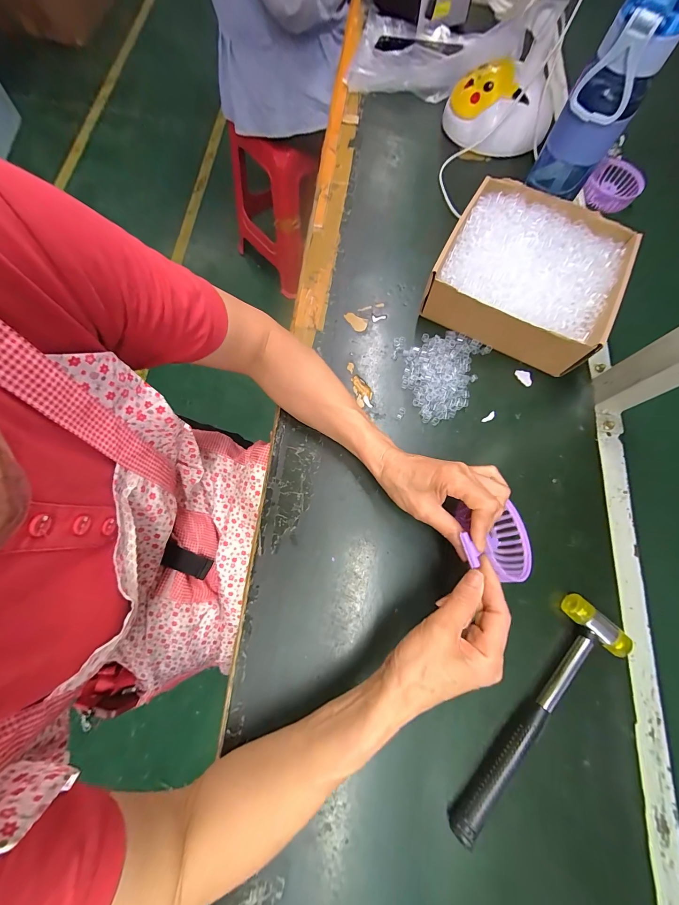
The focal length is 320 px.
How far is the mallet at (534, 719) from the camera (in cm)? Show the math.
Edges: (610, 621), (448, 820)
Actual size ≈ 24.7 cm
Size in pixels = √((610 − 448)² + (820 − 621)²) = 257 px
Depth = focal length × actual size / size in pixels = 320 × 24.7 / 257 = 30.8 cm
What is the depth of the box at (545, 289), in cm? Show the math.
Edges: (448, 238), (617, 316)
Actual size ≈ 24.9 cm
Size in pixels = √((617 − 448)² + (316 − 238)²) = 186 px
Depth = focal length × actual size / size in pixels = 320 × 24.9 / 186 = 42.8 cm
